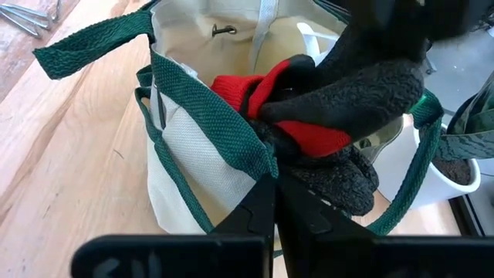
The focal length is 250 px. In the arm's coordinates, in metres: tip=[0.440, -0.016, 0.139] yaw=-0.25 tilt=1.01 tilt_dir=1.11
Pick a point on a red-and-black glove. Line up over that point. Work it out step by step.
Red-and-black glove: at (324, 123)
Where the gripper would land: (272, 184)
Gap right in the picture ≈ 0.012 m
Gap up in the picture ≈ 0.017 m
Picture right, in the arm's axes = (cos(yaw), sin(yaw)) = (cos(-0.25), sin(-0.25)) = (0.969, -0.247)
Picture up, in the arm's axes = (-sin(yaw), cos(yaw)) = (0.247, 0.969)
Move = gap right * picture right + gap up * picture up = 0.012 * (0.969, -0.247) + 0.017 * (0.247, 0.969) = (0.016, 0.014) m
Target = tip + move = (0.440, -0.016) + (0.016, 0.014) = (0.456, -0.002) m
Distance to move = sqrt(0.016^2 + 0.014^2) = 0.021 m
Lined up to begin with (within 0.02 m)? 0.021 >= 0.02, so no
